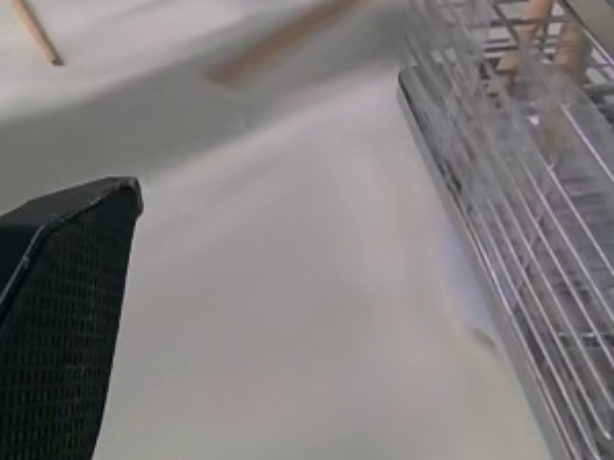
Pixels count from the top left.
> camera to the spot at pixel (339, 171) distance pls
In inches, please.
13.9 inches
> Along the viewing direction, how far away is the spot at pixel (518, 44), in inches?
9.6 inches
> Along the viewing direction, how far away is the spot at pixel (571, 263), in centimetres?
24.1 centimetres
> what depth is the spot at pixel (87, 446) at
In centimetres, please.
8.4 centimetres
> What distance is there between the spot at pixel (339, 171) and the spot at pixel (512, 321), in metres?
0.108 metres
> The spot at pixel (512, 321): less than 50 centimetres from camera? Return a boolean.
true
